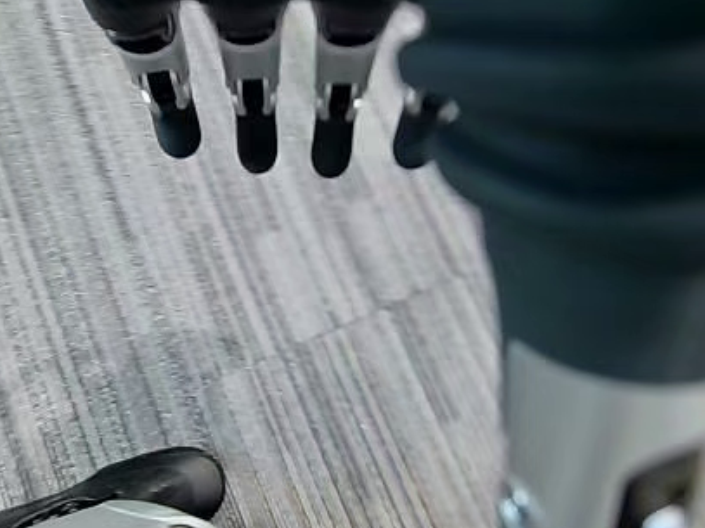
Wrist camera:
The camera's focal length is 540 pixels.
Which sits in front relative to the camera, the point at (258, 30) or the point at (155, 103)?
The point at (258, 30).
depth from camera for the point at (49, 255)
About 41.9 cm.
Estimate, in the real 3D scene, the distance from the point at (44, 338) to the point at (32, 487).
About 10.6 cm.
Which object lies further away from the lens, the point at (163, 103) or the point at (44, 338)?
The point at (44, 338).
What is the depth value of the point at (659, 376)?
About 6.2 cm.
80 cm — is the point at (32, 487) closer than that to the camera? Write 1 for yes and 0 for no.
1
Can you measure the point at (163, 103) to the point at (659, 376)?
About 14.2 cm.
